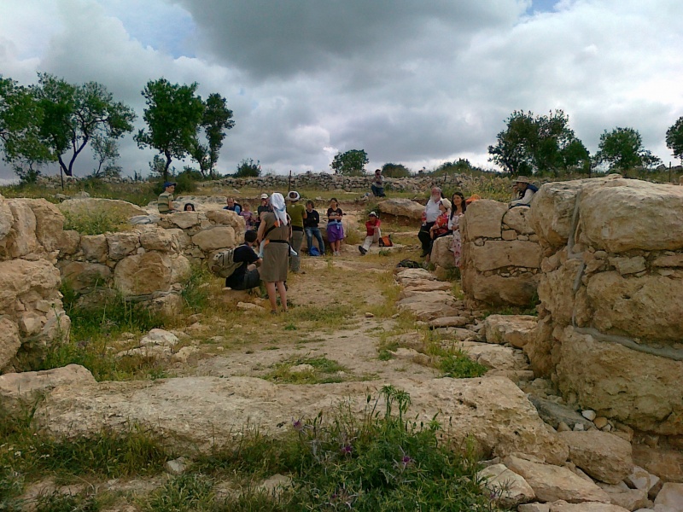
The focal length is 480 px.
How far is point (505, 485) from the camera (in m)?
2.301
